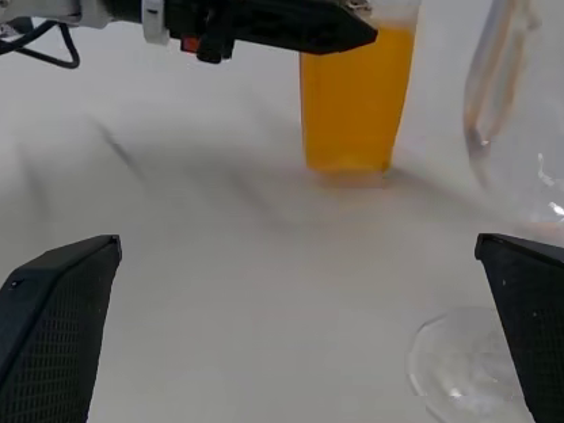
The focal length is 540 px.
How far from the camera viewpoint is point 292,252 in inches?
10.81

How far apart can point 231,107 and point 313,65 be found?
12.1 cm

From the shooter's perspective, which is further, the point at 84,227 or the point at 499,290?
the point at 84,227

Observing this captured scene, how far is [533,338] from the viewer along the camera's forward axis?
0.087 m

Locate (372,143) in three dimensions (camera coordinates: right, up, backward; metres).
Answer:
(0.054, 0.041, -0.327)

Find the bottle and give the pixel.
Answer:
(359,65)

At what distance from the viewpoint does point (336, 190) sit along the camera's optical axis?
0.318 metres

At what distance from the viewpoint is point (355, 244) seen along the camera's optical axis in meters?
0.281

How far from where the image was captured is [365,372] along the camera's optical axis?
21.7 cm

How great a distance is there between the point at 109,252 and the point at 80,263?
0.54 inches

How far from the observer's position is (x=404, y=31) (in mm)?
284

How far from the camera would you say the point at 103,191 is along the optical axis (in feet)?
1.032

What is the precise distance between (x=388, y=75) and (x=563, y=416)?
0.242 meters

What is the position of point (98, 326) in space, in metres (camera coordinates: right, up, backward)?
(-0.031, -0.020, -0.089)

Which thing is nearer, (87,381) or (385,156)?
(87,381)

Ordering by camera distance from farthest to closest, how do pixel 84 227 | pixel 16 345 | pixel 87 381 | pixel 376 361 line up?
pixel 84 227 > pixel 376 361 > pixel 87 381 > pixel 16 345

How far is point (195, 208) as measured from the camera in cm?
30.3

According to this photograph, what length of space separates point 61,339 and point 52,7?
9.32 inches
